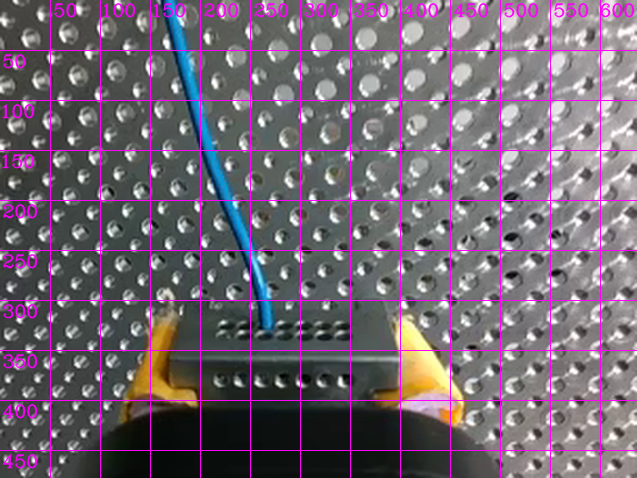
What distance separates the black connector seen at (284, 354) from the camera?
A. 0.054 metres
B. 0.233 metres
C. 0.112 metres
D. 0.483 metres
C
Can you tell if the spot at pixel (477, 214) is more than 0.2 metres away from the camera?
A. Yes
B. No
A
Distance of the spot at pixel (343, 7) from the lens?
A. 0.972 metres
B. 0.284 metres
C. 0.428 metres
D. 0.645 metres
B
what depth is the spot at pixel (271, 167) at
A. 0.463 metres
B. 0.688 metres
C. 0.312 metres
C
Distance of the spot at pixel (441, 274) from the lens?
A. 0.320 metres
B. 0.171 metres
A
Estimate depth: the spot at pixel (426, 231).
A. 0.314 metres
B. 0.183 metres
A
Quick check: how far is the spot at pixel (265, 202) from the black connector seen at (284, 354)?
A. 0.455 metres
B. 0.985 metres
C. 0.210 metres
C
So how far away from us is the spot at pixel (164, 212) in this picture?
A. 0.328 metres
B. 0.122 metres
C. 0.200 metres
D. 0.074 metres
A
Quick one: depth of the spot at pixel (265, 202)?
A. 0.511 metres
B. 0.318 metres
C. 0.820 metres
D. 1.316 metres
B
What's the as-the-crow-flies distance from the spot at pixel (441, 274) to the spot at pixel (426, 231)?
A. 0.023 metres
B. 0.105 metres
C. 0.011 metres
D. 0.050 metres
A
